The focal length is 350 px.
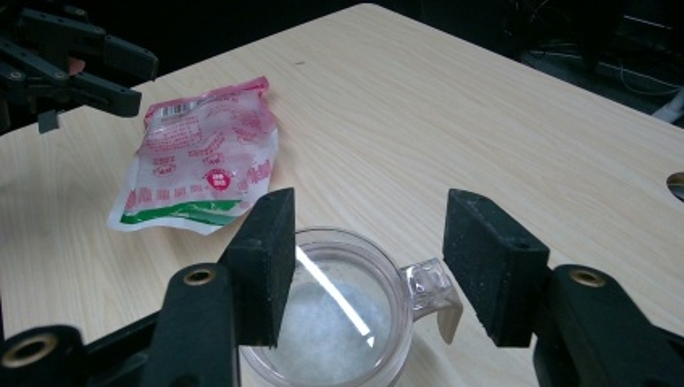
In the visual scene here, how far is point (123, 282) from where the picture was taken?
0.278m

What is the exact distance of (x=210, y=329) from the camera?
56 millimetres

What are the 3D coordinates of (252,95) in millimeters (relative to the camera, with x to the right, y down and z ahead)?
(-100, -112, 397)

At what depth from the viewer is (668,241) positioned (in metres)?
0.276

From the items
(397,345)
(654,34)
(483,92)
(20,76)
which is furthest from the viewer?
(654,34)

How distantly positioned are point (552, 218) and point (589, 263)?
0.045 meters

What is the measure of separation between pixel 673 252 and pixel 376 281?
0.851 feet

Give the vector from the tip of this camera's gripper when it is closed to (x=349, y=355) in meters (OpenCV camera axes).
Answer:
(-0.005, 0.068, 0.053)

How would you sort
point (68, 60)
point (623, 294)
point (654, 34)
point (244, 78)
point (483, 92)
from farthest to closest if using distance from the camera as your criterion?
point (654, 34) → point (244, 78) → point (483, 92) → point (68, 60) → point (623, 294)

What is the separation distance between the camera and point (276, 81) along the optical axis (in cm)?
46.8

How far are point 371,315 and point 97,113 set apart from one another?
45.0 cm

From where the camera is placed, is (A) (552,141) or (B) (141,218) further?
(A) (552,141)

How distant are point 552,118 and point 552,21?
1.645 m

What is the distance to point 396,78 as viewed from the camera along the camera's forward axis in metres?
0.456

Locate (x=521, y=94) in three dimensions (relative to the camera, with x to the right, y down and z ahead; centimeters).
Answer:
(21.8, -12.0, 41.8)

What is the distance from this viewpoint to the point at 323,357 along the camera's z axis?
167 mm

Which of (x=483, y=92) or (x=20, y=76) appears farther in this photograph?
(x=483, y=92)

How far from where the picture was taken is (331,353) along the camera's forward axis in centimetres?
16.8

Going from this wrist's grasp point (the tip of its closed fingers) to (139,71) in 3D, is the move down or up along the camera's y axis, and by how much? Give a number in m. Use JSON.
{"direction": "up", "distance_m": 0.110}

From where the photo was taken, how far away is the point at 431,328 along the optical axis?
241mm

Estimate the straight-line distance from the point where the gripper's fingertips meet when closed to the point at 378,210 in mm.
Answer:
203

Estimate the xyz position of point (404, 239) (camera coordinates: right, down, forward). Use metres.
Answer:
(0.053, 0.037, 0.291)

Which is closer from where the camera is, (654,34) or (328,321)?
(328,321)

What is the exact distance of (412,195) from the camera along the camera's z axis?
12.65 inches

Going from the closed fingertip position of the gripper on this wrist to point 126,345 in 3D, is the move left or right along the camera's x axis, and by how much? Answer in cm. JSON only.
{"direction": "left", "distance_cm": 5.0}

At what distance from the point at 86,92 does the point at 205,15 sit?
49.0 cm

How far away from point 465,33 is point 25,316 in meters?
1.633
